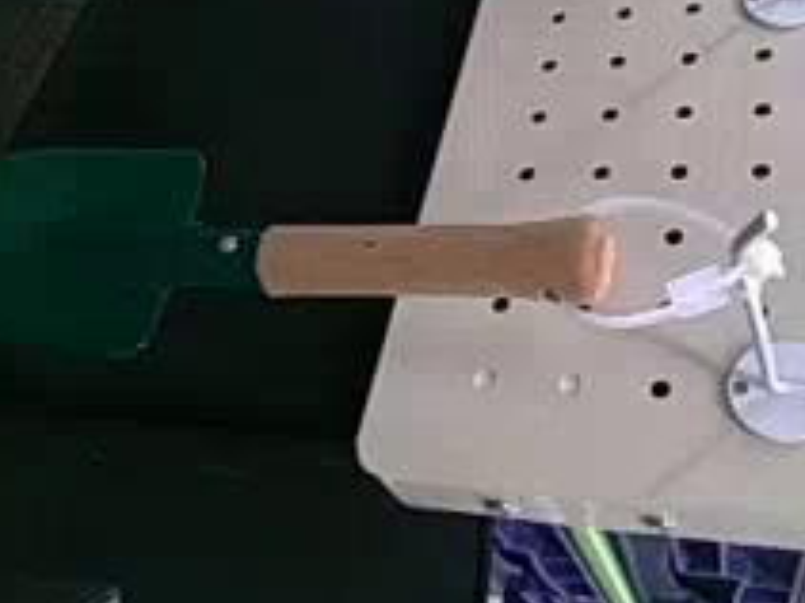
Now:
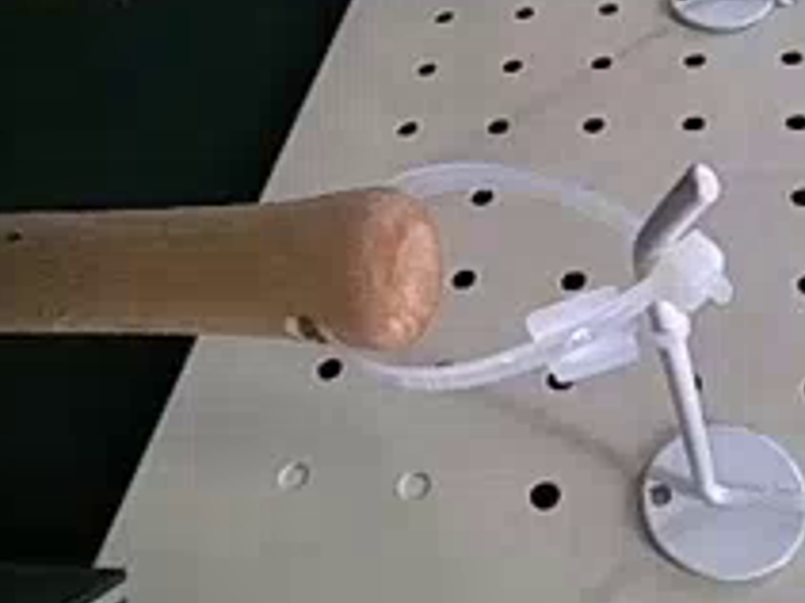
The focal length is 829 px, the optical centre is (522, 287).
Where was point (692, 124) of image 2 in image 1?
[761, 109]
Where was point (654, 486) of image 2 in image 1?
[735, 382]
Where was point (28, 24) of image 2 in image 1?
[207, 22]
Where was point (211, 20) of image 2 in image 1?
[359, 16]
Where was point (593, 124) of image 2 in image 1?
[684, 111]
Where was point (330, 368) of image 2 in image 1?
[500, 303]
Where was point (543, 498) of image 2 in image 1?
[659, 391]
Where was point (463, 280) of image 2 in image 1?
hidden
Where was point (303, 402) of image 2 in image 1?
[484, 328]
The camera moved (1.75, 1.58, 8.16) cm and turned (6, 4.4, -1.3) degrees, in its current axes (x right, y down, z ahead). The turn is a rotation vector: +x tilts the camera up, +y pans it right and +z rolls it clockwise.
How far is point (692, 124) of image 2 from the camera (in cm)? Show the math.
In image 1: (761, 109)
Lens distortion: small
Corrected for the turn = (761, 109) rotated by (-6, -4.4, 1.3) degrees = (693, 205)
Disparity in y = 205 - 124 = 81 px
Pixels from centre = 205 - 287 = -82 px
Depth = (focal length * move down - pixels from centre * move ahead) / disparity = (829 * 1.58 - (-82) * 8.16) / 81 = (1309.82 - (-669.12)) / 81 = 1978.94 / 81 = 24.4 cm
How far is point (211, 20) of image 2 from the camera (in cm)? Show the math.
In image 1: (359, 16)
Lens distortion: small
Corrected for the turn = (359, 16) rotated by (-6, -4.4, 1.3) degrees = (303, 101)
Disparity in x = 303 - 211 = 92 px
Pixels from centre = 303 - 522 = -219 px
Depth = (focal length * move right - pixels from centre * move ahead) / disparity = (829 * 1.75 - (-219) * 8.16) / 92 = (1450.75 - (-1787.04)) / 92 = 3237.79 / 92 = 35.2 cm
